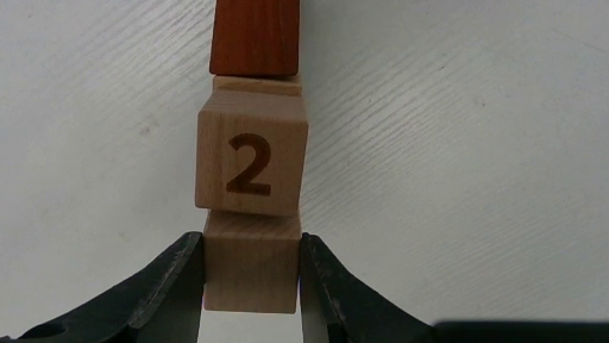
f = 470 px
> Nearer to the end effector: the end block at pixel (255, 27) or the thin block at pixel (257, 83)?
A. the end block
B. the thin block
B. the thin block
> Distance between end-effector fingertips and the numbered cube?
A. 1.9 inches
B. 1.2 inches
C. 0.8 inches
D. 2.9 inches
B. 1.2 inches
